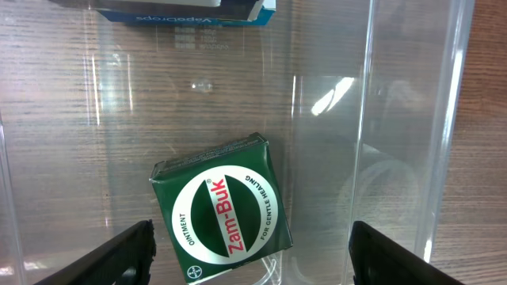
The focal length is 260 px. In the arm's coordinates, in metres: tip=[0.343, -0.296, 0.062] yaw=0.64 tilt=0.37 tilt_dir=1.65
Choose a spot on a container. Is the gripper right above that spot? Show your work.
Container: pixel (125, 96)
Spot straight below the gripper: (239, 203)
Gap right in the picture ~ -0.058 m
Gap up in the picture ~ 0.052 m
Picture right, in the arm's axes = (cos(yaw), sin(yaw)) = (cos(0.64), sin(0.64)) = (0.802, 0.597)
Picture up, in the arm's axes = (-sin(yaw), cos(yaw)) = (-0.597, 0.802)
Move = gap right * picture right + gap up * picture up = -0.058 * (0.802, 0.597) + 0.052 * (-0.597, 0.802) = (-0.078, 0.007) m
Goal = tip + move = (0.343, -0.296) + (-0.078, 0.007) = (0.265, -0.289) m
Length of the move = sqrt((-0.078)**2 + 0.007**2) = 0.078 m
Lined up (within 0.02 m)? 0.078 >= 0.02, so no
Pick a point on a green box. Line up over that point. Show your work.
Green box: pixel (215, 186)
Spot straight below the gripper: (239, 203)
Gap right in the picture ~ -0.011 m
Gap up in the picture ~ 0.009 m
Picture right, in the arm's axes = (cos(yaw), sin(yaw)) = (cos(0.64), sin(0.64)) = (0.802, 0.597)
Picture up, in the arm's axes = (-sin(yaw), cos(yaw)) = (-0.597, 0.802)
Move = gap right * picture right + gap up * picture up = -0.011 * (0.802, 0.597) + 0.009 * (-0.597, 0.802) = (-0.014, 0.001) m
Goal = tip + move = (0.343, -0.296) + (-0.014, 0.001) = (0.329, -0.295) m
Length of the move = sqrt((-0.014)**2 + 0.001**2) = 0.014 m
Lined up before moving (within 0.02 m)? 0.014 < 0.02, so yes
